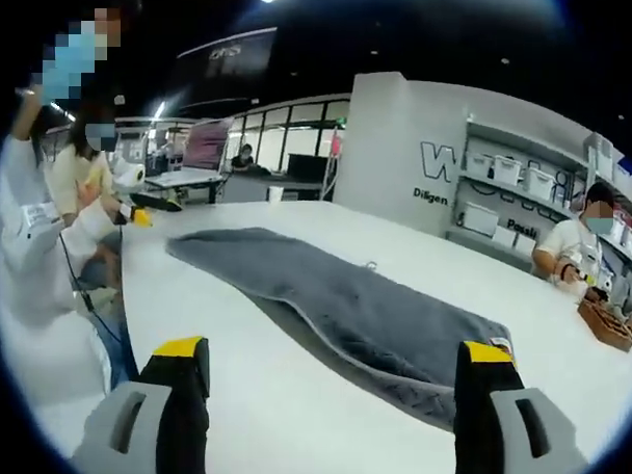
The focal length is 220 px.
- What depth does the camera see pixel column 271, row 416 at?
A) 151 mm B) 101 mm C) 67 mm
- A
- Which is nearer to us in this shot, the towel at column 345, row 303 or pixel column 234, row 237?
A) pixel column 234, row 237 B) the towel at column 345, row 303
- B
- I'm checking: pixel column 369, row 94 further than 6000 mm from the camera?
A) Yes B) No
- B
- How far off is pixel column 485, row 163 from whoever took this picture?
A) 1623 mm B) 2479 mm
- A
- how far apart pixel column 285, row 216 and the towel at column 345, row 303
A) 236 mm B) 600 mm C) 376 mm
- B
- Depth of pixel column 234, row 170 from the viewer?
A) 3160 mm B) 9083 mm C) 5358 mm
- A
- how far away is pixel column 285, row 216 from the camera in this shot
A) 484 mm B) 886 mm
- B
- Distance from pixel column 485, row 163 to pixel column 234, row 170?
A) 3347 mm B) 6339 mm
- A
